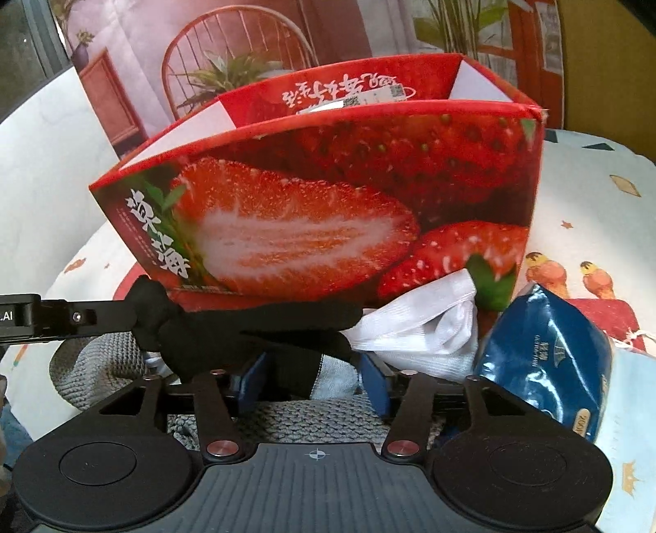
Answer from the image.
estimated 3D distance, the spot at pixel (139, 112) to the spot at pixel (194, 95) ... 210 mm
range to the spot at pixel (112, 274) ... 342 mm
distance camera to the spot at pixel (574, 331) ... 98 mm
